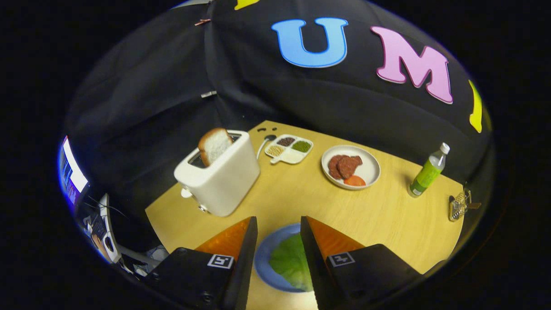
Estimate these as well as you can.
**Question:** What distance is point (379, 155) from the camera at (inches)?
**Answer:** 18.7

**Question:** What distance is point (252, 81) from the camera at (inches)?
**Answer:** 27.3

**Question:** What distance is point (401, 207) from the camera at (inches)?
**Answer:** 11.3

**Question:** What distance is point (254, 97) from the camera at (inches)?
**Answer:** 30.5

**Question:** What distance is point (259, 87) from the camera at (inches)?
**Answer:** 27.7

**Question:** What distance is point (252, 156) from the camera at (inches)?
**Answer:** 15.5

